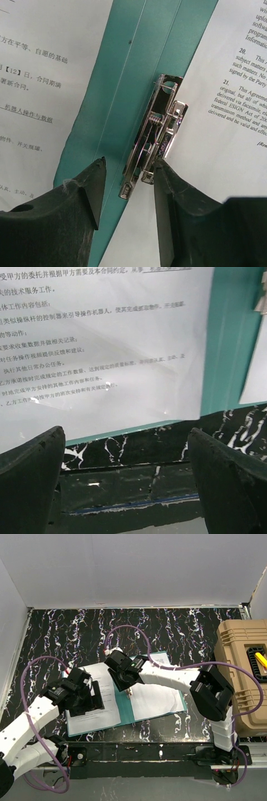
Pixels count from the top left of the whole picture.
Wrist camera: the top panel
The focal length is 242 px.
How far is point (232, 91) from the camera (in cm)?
16.4
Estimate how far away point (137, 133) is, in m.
0.17
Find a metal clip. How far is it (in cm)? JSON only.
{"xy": [157, 134], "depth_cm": 17.1}
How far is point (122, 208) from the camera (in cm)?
20.3
